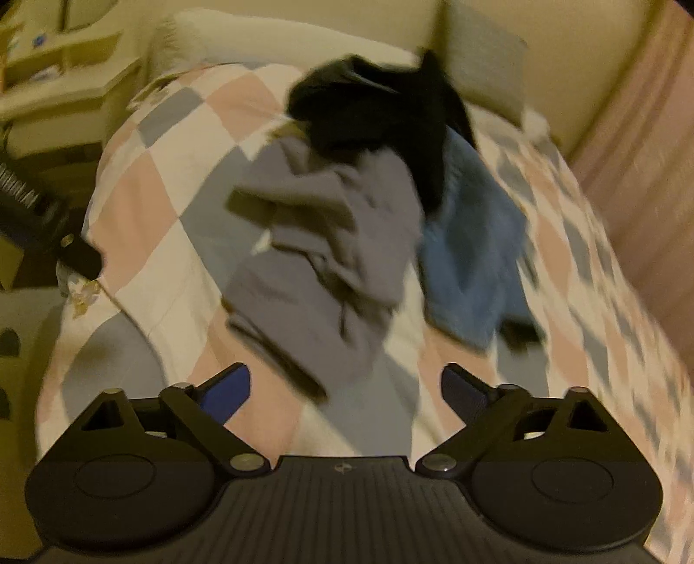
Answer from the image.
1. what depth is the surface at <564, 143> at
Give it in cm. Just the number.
139.7
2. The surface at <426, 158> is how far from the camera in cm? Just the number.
37.6
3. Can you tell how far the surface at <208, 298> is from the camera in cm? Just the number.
29.5
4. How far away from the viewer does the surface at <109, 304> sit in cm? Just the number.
25.1
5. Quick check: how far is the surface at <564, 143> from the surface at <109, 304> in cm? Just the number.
206.8
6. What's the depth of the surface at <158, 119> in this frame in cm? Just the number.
39.2
